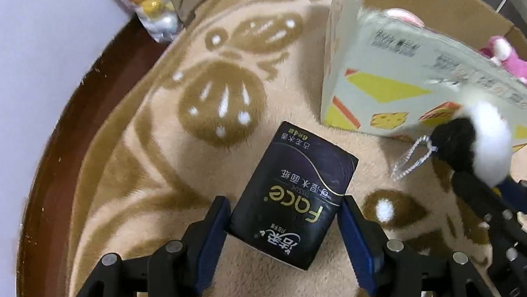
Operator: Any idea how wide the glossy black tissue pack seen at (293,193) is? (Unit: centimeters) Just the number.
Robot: 4.6
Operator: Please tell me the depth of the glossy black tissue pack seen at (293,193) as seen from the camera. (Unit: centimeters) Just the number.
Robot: 10.7
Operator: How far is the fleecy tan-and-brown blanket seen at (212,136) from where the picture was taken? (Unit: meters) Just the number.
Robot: 0.198
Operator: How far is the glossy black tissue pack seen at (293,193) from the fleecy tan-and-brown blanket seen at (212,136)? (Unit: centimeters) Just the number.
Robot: 11.7
